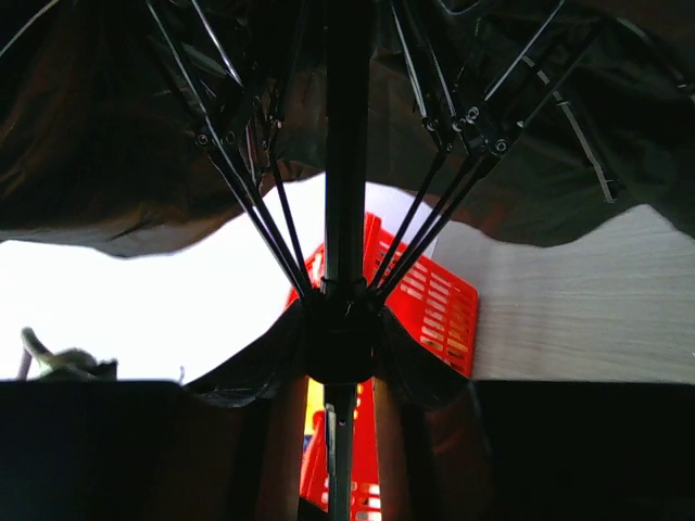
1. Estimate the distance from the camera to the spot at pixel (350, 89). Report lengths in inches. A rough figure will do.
About 4 inches.
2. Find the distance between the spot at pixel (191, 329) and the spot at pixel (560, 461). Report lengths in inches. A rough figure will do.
About 32 inches.
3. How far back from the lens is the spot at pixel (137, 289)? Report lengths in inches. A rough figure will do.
About 30 inches.
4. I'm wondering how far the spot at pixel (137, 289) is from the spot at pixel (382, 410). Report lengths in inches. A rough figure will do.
About 30 inches.
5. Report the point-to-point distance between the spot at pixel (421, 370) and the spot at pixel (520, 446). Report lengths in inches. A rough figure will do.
About 2 inches.
